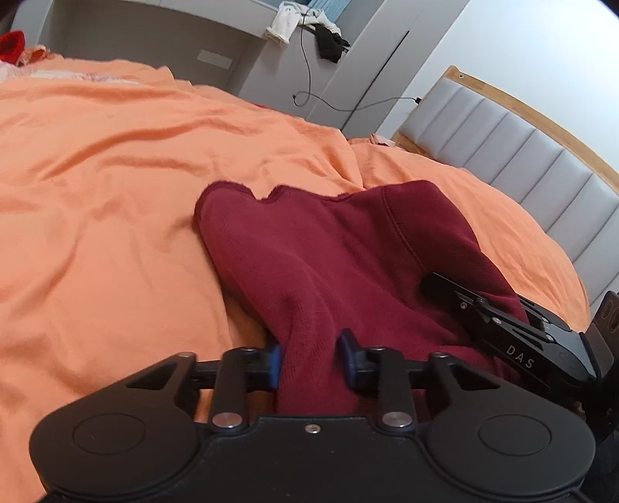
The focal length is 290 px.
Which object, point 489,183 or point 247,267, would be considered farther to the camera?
point 489,183

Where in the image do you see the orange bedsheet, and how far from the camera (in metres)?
(97, 194), 0.168 metres

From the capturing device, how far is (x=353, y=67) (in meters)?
1.46

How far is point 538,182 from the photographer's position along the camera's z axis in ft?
2.81

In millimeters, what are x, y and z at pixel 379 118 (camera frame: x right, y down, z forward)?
(464, -1057, 1804)

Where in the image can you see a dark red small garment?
(329, 255)

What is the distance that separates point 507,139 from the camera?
3.123 feet

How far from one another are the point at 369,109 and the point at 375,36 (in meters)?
0.54

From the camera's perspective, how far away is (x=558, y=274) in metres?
0.46

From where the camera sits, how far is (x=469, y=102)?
3.566ft

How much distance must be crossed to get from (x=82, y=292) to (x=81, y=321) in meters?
0.02

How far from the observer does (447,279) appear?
0.19 metres

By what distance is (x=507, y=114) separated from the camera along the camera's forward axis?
948 millimetres

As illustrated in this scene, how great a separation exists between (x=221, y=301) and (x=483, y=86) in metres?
1.61

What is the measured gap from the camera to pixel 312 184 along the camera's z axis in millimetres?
375

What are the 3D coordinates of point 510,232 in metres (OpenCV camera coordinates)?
(0.410, -0.073, 0.496)

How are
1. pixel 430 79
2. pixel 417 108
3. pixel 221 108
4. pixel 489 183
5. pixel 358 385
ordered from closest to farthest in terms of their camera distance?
pixel 358 385 < pixel 221 108 < pixel 489 183 < pixel 417 108 < pixel 430 79

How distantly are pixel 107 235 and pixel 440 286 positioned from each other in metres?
0.23

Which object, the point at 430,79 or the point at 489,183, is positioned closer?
the point at 489,183

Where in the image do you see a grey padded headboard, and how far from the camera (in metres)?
[522, 155], 0.902 metres
